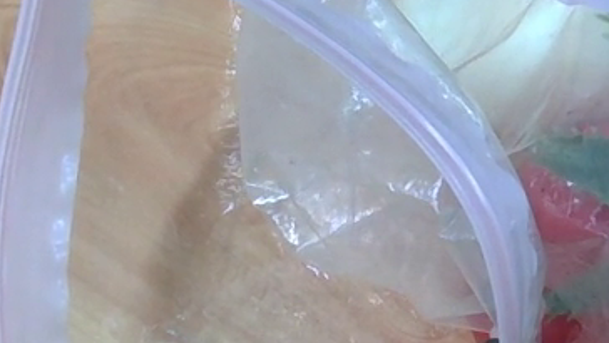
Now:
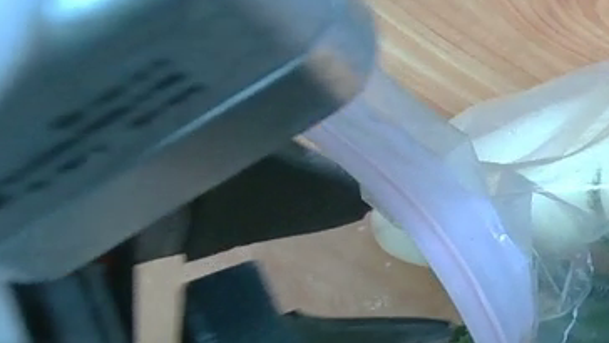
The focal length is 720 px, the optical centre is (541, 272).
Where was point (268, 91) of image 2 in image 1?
moved
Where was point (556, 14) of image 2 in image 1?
out of view
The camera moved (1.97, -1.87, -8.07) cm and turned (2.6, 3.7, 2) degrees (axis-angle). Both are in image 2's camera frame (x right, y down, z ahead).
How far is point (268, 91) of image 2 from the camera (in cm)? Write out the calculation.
In image 1: it moved, so can't triangulate
Depth by eye: about 7.5 cm
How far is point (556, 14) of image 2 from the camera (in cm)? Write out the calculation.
In image 1: out of view, so can't triangulate
Depth by eye: about 32.4 cm
